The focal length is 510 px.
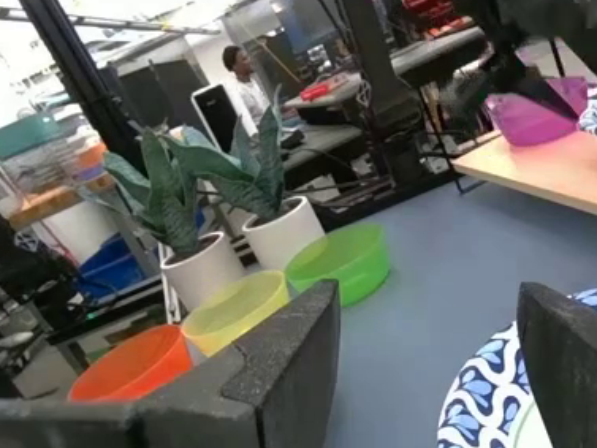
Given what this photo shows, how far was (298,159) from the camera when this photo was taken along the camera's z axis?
1.072 m

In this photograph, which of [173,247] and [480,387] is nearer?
[480,387]

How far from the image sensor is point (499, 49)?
1.250 feet

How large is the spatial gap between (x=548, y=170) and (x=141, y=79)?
3865mm

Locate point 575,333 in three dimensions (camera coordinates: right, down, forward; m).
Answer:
(0.042, 0.017, 0.072)

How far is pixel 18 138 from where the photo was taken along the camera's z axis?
214.7cm

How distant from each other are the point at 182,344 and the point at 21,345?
3.399 meters

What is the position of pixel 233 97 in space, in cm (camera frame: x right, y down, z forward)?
(-21.4, -43.5, 180.3)

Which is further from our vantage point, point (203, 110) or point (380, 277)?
point (203, 110)

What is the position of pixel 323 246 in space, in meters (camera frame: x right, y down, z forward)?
(0.033, 0.027, 0.625)

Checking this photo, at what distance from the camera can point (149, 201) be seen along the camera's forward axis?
26.56 inches

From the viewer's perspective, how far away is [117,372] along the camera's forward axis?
22.38 inches

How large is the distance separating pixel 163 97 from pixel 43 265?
3352 millimetres

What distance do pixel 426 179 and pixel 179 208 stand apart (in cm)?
33.9

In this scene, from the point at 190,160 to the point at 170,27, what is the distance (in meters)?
3.534

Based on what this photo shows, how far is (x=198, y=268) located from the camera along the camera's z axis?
68.5 cm

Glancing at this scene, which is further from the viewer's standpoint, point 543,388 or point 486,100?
point 486,100

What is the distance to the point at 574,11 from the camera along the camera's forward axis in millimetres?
325

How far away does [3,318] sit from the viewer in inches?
138.28

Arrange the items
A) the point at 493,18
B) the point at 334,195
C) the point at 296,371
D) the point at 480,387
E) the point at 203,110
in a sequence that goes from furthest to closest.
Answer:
1. the point at 203,110
2. the point at 334,195
3. the point at 493,18
4. the point at 480,387
5. the point at 296,371

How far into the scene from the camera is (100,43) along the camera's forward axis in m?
3.876

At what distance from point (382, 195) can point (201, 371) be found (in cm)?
68.5

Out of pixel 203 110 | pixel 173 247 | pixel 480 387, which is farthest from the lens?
pixel 203 110
